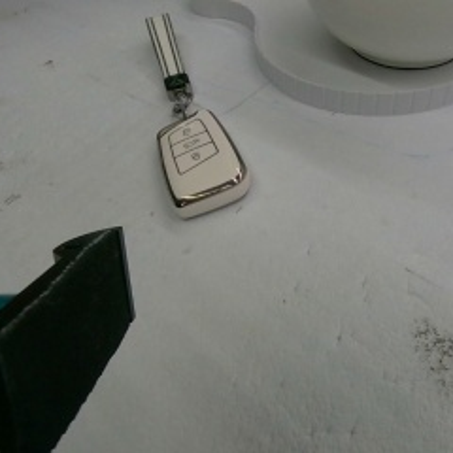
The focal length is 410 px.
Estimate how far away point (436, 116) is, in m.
0.23
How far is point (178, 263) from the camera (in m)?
0.18
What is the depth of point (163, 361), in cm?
15.8
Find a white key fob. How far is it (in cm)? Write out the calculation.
Location: (208, 180)
Edges: (167, 180), (235, 146)
Span in the image = √((235 - 167)² + (180 - 146)²) = 76 px
True span ≈ 3.7 cm
Depth = focal length · true span / span in the image = 410 · 3.7 / 76 = 20.0 cm
